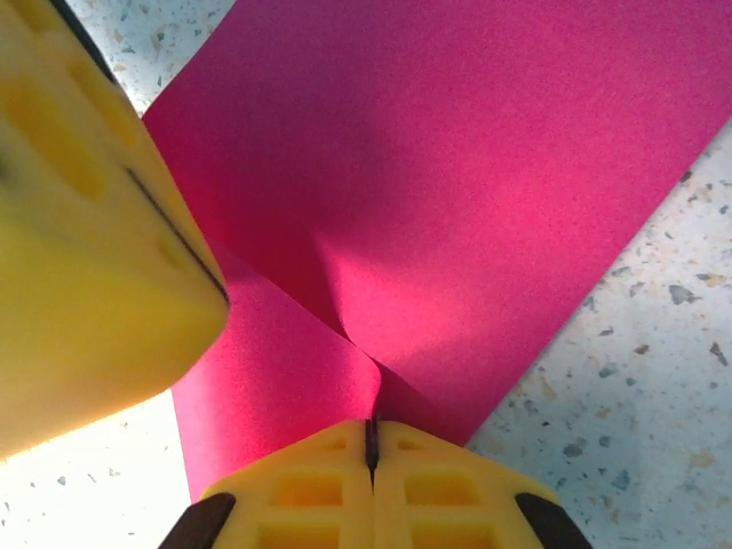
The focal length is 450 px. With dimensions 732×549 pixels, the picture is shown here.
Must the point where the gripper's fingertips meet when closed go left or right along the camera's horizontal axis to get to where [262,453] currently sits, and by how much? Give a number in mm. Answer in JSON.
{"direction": "left", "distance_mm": 25}

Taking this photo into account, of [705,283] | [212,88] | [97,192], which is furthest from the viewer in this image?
[212,88]

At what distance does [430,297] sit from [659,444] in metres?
0.050

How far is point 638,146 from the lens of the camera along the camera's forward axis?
8.0cm

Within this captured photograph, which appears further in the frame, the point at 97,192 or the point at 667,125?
the point at 667,125

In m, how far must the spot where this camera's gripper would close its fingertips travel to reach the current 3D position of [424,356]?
0.022

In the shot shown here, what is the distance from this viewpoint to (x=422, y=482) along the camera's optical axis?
71 millimetres

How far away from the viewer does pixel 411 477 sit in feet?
0.229

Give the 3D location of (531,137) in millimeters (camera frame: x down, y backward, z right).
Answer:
(-27, -85, 31)

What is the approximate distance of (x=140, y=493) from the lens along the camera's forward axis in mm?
113

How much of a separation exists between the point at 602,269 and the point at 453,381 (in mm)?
35

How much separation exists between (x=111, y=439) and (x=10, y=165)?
0.109 metres

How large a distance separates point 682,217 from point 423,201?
0.047 metres

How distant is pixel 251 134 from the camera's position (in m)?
0.101

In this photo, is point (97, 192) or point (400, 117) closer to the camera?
point (97, 192)

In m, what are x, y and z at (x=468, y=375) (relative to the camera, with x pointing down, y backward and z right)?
(0.019, -0.090, 0.020)

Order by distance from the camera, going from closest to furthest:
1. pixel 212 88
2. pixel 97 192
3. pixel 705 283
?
pixel 97 192
pixel 705 283
pixel 212 88

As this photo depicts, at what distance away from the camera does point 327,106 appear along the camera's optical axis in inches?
3.77

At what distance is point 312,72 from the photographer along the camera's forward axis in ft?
0.316

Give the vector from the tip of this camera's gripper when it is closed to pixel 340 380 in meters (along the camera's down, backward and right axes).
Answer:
(-0.013, -0.003, -0.007)

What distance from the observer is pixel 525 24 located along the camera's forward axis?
0.085m

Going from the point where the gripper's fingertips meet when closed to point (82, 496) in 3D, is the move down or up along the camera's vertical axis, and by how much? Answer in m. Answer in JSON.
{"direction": "down", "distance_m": 0.024}

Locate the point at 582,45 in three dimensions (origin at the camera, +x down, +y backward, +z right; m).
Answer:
(-0.043, -0.082, 0.040)

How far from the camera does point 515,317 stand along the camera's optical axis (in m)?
0.087

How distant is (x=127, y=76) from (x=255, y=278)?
0.061 metres

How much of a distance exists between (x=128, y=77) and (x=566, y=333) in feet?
0.382
